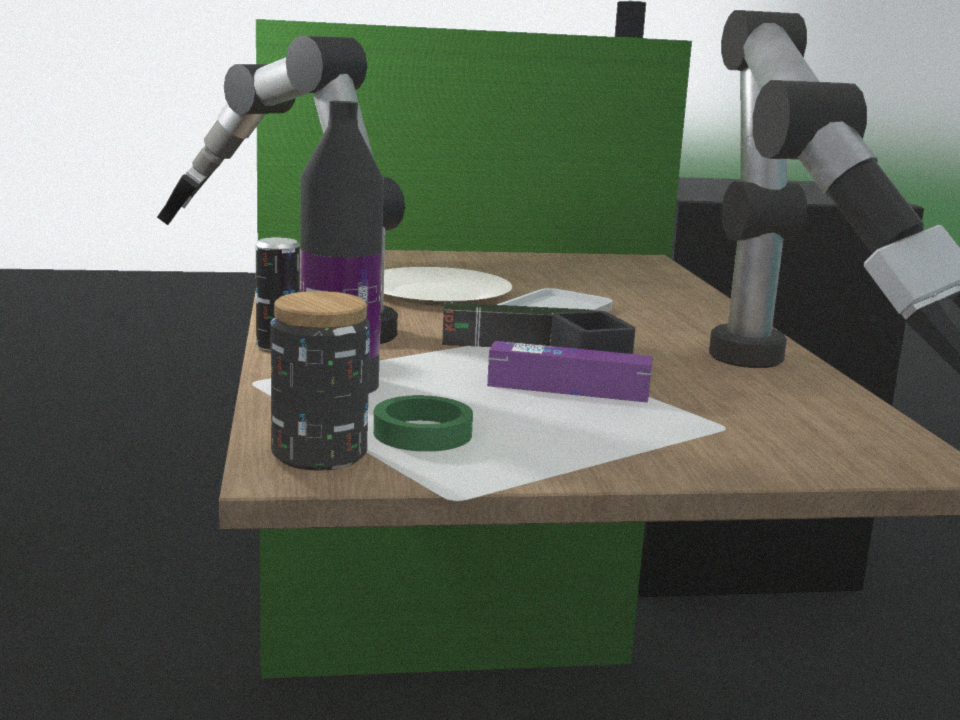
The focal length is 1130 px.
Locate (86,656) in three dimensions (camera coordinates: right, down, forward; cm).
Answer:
(-79.5, 59.9, 227.6)

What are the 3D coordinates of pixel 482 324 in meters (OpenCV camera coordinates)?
(0.003, -0.045, 1.434)

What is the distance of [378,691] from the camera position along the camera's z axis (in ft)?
7.244

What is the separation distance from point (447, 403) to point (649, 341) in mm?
447

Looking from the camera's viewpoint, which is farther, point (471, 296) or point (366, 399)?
point (471, 296)

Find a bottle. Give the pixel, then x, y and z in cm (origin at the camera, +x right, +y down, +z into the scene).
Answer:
(344, 221), at (-14.1, -14.4, 116.9)

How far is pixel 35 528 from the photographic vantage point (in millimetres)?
2818

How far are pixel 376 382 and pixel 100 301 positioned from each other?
160.43 inches

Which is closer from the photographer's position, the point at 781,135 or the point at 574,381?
the point at 781,135

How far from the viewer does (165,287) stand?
17.423 ft

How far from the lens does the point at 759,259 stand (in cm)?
138.8

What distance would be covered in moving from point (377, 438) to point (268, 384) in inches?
8.16

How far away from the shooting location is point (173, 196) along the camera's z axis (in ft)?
5.288

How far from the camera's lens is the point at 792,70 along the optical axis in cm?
112.9

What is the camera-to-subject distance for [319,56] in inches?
53.69

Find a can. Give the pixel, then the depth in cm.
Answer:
[274, 281], 134.3 cm

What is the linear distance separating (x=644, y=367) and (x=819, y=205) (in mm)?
1327

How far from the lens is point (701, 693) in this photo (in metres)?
2.256

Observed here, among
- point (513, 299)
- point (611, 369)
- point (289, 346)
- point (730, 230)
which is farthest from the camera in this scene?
point (513, 299)
